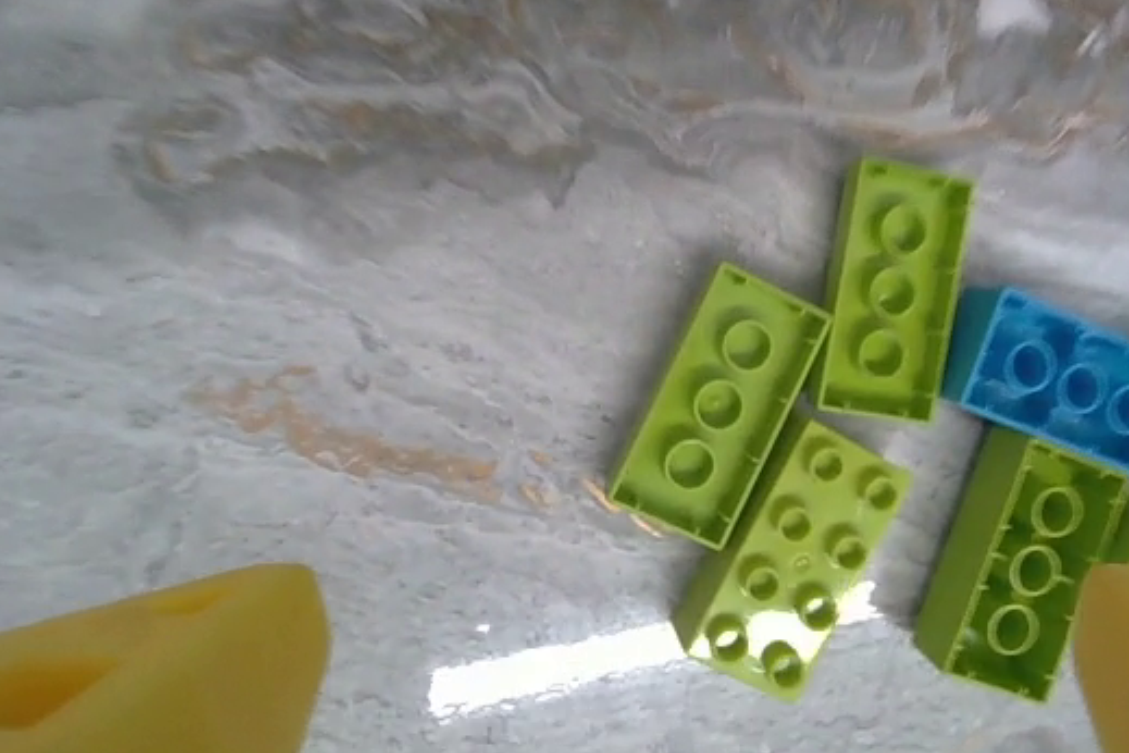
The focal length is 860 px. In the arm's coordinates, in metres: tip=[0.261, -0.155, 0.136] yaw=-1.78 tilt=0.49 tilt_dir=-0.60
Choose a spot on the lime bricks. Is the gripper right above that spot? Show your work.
Lime bricks: at (718, 405)
Where the gripper would land: (597, 433)
Gap right in the image ~ 0.029 m
Gap up in the image ~ 0.007 m
Image right, in the arm's axes = (cos(yaw), sin(yaw)) = (cos(-1.78), sin(-1.78)) = (-0.208, -0.978)
Image up, in the arm's axes = (-sin(yaw), cos(yaw)) = (0.978, -0.208)
Move = gap right * image right + gap up * image up = 0.029 * (-0.208, -0.978) + 0.007 * (0.978, -0.208) = (0.001, -0.030) m
New position = tip + move = (0.261, -0.155) + (0.001, -0.030) = (0.262, -0.185) m
Distance to move = sqrt(0.001**2 + (-0.030)**2) = 0.030 m
Lined up (within 0.02 m)? 0.030 >= 0.02, so no
